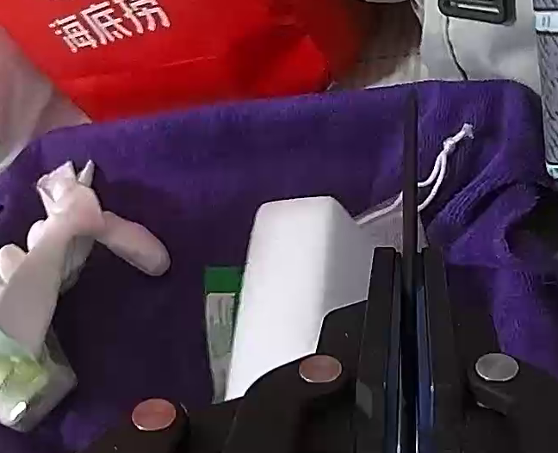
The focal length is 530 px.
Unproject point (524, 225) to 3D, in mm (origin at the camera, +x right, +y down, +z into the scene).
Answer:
(81, 1, 164)

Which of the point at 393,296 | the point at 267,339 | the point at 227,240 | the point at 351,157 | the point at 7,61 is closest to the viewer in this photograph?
the point at 393,296

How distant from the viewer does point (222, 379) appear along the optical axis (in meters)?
0.21

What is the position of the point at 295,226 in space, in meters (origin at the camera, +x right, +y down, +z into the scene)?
(0.005, 0.000, 0.170)

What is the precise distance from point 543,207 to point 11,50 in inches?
15.31

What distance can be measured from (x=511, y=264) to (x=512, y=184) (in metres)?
0.03

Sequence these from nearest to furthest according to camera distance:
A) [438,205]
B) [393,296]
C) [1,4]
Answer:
[393,296], [438,205], [1,4]

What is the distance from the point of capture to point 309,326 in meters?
0.15

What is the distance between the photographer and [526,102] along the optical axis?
185 millimetres

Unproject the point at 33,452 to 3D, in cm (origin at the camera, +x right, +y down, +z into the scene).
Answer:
(-13.6, 12.3, 24.5)

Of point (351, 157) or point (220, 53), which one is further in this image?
point (220, 53)

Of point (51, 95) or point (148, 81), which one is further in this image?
point (51, 95)

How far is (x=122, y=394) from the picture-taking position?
0.26 meters

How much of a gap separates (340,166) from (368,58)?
0.08 m

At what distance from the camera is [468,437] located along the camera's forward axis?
0.07 meters

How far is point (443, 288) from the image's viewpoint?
100mm

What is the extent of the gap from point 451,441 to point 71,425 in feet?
0.82

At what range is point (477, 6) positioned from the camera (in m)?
0.18

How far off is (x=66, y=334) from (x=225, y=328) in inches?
4.94

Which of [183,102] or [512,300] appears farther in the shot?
[183,102]

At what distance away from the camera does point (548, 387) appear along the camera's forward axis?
0.231ft

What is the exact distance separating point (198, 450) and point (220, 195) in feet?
0.71

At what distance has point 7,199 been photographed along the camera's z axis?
34.6 cm
